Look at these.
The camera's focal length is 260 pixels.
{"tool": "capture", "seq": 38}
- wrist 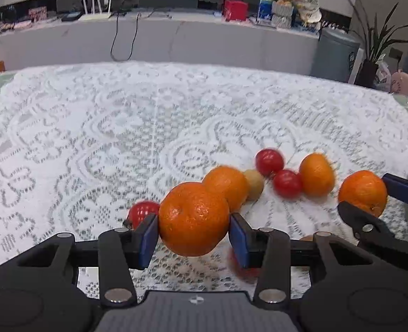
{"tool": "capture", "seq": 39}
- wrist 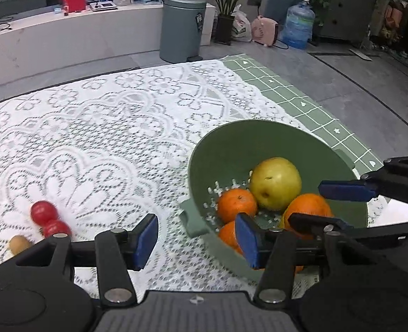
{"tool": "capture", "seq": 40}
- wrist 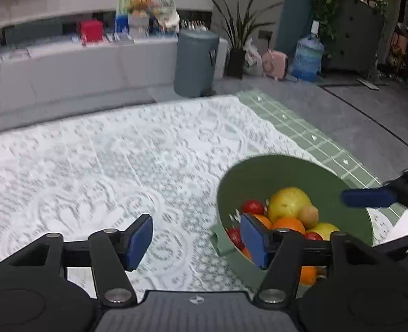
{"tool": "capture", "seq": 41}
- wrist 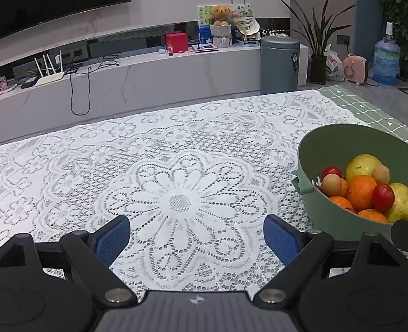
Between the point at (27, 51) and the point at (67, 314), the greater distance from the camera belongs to the point at (27, 51).
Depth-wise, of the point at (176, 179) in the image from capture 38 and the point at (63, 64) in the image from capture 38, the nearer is the point at (176, 179) in the image from capture 38.
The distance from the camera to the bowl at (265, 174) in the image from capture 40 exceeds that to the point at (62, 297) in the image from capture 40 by 11.6 inches.
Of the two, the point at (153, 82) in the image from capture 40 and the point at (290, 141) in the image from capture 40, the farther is the point at (153, 82) in the image from capture 40.
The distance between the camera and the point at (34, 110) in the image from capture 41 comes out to 54.9 inches.
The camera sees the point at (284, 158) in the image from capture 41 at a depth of 16.5 inches.
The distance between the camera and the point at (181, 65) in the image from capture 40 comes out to 59.3 inches.
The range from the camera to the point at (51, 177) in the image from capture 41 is 16.4 inches.
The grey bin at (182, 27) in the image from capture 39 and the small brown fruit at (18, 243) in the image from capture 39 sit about 55.3 inches from each other.
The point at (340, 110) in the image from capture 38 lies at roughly 16.9 inches from the camera.
